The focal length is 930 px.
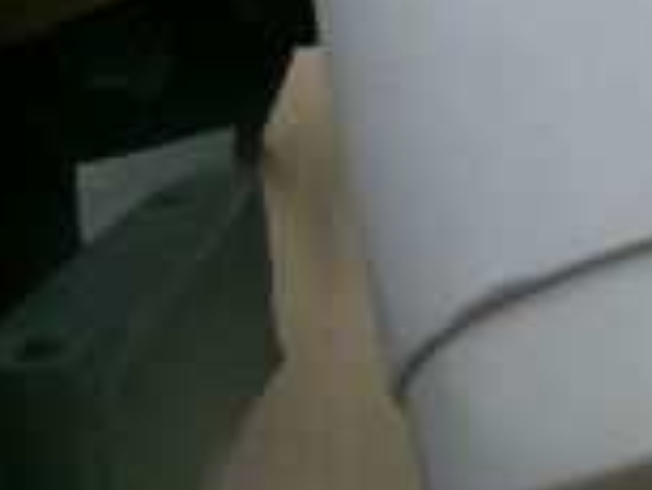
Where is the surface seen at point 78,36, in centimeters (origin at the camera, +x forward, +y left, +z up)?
(38.3, 9.2, 8.1)

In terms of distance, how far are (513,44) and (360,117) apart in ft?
0.066

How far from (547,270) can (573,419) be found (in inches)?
0.45

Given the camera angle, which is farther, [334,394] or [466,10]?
[334,394]

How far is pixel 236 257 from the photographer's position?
0.307ft

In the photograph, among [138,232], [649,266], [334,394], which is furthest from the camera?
[334,394]

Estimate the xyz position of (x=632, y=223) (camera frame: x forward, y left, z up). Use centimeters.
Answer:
(6.8, -2.3, 0.1)

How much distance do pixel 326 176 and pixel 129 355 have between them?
284 mm

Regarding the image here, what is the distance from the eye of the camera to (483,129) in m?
0.077

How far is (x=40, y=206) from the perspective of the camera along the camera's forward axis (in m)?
0.431

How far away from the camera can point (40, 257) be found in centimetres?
44.9

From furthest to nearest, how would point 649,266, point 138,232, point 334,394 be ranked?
point 334,394
point 138,232
point 649,266

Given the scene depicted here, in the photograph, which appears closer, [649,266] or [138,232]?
[649,266]

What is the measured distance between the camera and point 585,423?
2.73 inches

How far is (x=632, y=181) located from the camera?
69mm

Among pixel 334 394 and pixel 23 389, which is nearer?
pixel 23 389

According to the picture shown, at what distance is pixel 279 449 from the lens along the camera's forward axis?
0.256 m

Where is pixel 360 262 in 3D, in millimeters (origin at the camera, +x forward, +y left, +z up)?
(309, -12, -5)

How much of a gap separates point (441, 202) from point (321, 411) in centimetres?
18.7

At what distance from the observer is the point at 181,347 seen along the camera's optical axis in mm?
83

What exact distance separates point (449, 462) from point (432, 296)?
0.046ft

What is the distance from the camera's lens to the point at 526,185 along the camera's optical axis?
74 mm

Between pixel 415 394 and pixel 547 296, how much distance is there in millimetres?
19
